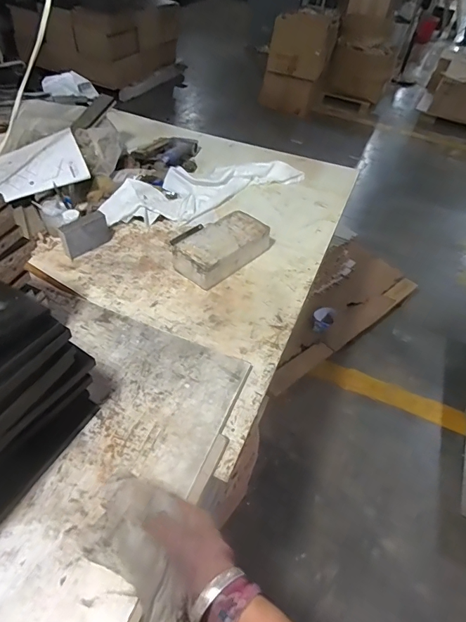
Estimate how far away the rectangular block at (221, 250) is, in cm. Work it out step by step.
Edge pixels: (180, 274), (264, 223)
Physical size ≈ 21.1 cm
Size in pixels = √((264 - 180)² + (274 - 223)²) = 98 px
Focal length ≈ 390 px
Distance = focal length × physical size / size in pixels = 390 × 21.1 / 98 = 84.0 cm
